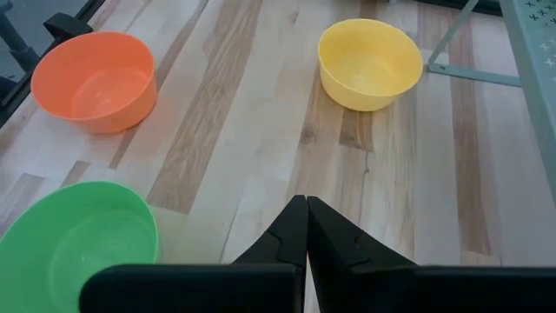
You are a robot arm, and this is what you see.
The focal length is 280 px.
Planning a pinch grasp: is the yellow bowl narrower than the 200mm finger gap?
yes
